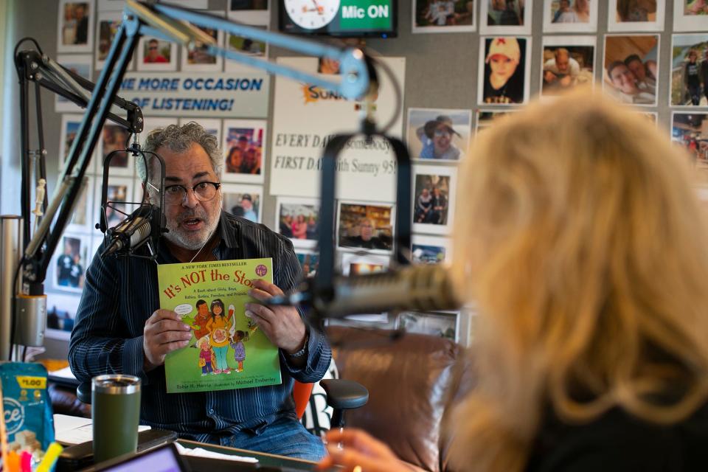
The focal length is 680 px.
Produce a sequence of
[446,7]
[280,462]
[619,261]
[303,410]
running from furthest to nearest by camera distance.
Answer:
1. [446,7]
2. [303,410]
3. [280,462]
4. [619,261]

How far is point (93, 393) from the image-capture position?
134cm

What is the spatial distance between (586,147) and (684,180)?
13cm

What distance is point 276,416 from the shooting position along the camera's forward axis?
6.84 feet

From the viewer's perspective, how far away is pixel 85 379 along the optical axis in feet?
6.77

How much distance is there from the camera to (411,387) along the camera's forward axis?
10.1ft

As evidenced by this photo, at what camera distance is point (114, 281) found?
2.13m

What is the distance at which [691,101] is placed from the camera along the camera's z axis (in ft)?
10.0

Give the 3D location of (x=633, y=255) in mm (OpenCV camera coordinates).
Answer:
(311, 22, 756)

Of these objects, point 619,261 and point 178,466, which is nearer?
point 619,261

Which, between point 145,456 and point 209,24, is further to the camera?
point 145,456

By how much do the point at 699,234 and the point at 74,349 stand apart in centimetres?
179

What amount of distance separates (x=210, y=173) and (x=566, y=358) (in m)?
1.62

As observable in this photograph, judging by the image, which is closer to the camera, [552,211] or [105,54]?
[552,211]

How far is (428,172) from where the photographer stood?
3.31 meters

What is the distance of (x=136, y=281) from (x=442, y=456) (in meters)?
1.63

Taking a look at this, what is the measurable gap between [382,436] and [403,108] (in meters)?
1.57

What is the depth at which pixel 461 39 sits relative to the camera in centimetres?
327

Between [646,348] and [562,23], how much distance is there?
8.85ft

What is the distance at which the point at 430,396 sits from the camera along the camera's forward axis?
10.0 feet

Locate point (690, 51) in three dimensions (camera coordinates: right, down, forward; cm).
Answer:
(150, -82, 304)

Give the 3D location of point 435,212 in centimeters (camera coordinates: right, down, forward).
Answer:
(40, -12, 331)

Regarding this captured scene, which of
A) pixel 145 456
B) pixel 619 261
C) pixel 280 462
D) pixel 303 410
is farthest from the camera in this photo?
pixel 303 410
